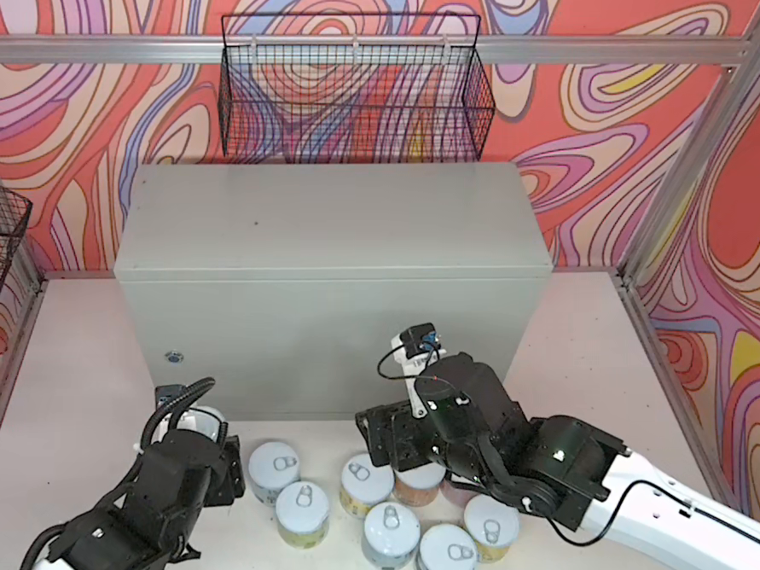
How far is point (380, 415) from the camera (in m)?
0.659
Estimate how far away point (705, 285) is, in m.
1.064
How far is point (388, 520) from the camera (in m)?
0.852
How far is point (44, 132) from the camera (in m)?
1.034
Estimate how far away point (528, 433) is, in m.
0.562
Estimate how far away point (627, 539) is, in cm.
49.0
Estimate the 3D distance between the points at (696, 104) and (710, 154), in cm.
8.9
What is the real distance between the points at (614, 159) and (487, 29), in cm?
35.7
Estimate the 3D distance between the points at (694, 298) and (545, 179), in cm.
32.9
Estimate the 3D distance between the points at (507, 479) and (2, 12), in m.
0.913
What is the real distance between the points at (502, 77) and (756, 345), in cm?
55.9
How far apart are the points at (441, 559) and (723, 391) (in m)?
0.571
